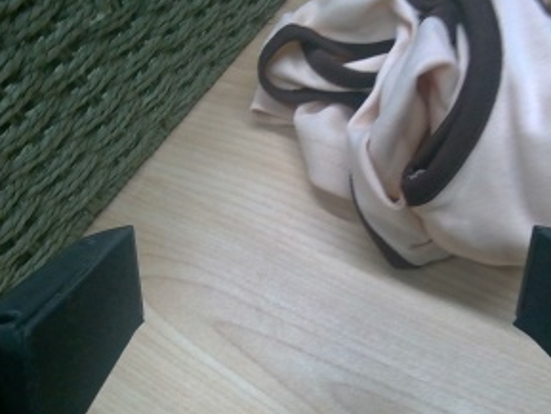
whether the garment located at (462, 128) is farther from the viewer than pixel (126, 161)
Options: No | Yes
No
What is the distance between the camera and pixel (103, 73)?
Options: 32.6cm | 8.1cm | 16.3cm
16.3cm
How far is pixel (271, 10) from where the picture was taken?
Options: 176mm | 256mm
256mm
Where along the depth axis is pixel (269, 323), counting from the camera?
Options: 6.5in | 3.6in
6.5in
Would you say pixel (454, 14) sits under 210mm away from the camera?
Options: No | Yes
Yes
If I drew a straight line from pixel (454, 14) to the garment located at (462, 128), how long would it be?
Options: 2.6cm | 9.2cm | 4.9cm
4.9cm
